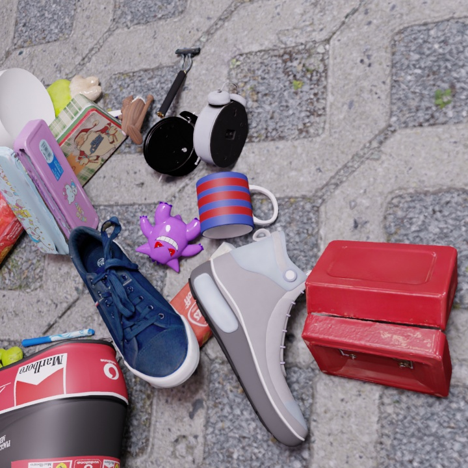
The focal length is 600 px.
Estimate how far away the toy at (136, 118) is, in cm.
95.4
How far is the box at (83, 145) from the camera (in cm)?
97.5
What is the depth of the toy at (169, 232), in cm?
88.8
